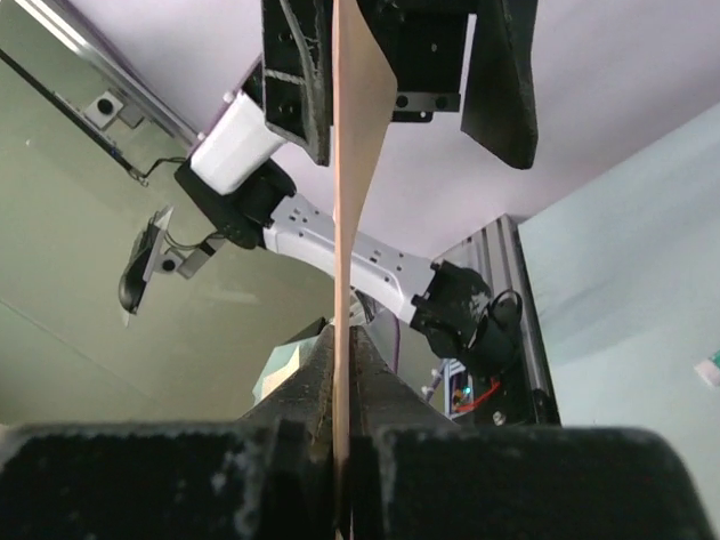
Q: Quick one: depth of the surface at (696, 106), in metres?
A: 0.691
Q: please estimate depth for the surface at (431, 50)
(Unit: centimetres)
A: 23.8
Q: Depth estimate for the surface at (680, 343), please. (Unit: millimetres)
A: 457
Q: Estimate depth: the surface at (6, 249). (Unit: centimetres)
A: 128.2
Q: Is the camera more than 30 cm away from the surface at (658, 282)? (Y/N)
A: Y
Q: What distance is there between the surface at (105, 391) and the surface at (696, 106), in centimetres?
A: 173.9
